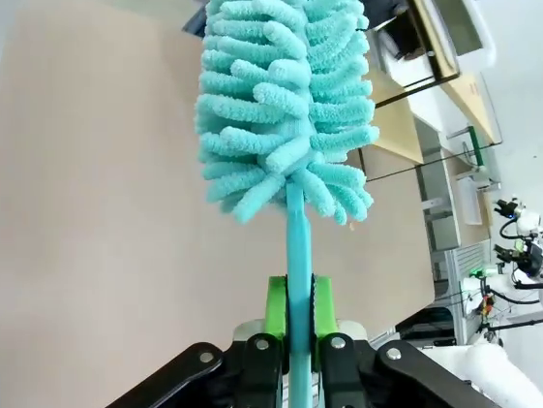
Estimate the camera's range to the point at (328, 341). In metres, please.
0.103 metres

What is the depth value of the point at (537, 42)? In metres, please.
2.045 metres

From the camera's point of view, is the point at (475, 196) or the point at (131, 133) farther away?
the point at (475, 196)

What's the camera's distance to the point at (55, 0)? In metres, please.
0.373 metres

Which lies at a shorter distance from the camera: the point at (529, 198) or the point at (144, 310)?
the point at (144, 310)

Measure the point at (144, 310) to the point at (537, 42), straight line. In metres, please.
3.190 metres

